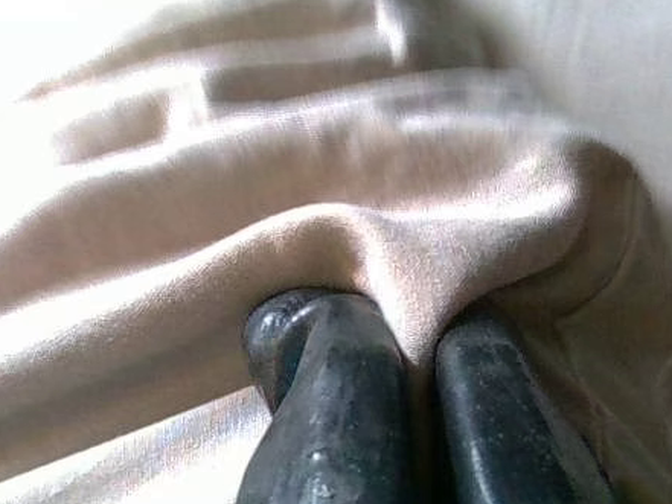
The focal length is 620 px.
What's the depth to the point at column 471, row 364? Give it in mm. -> 66mm
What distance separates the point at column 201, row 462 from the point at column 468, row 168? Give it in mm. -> 68mm
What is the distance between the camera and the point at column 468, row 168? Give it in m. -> 0.111m
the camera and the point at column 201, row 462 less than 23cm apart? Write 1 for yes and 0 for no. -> 1
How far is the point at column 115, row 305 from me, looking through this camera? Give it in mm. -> 103mm
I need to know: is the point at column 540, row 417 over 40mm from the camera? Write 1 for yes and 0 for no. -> 1
